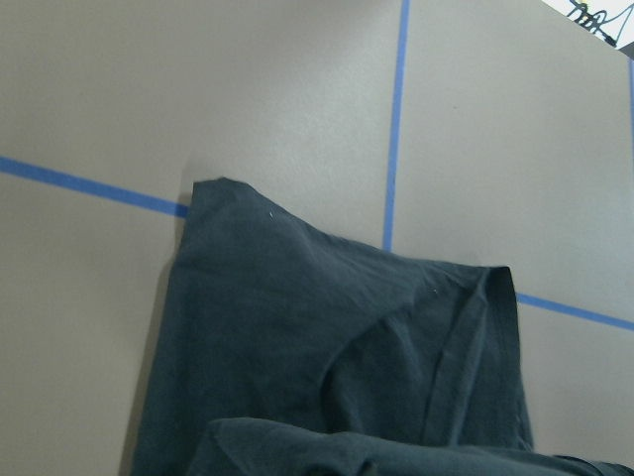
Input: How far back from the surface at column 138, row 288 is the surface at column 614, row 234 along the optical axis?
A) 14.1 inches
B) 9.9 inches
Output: B
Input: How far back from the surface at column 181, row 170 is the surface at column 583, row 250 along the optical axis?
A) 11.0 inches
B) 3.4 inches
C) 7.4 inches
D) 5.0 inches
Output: C
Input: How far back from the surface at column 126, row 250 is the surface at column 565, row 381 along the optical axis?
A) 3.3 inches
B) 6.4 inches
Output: B
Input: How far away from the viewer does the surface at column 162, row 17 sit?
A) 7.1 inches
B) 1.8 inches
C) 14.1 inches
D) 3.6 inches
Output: C
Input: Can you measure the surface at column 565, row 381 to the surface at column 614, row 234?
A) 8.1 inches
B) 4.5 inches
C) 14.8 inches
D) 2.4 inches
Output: A
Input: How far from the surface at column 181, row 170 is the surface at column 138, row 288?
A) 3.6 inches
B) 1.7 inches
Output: A
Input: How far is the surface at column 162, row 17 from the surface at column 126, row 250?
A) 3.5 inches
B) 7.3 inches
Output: B
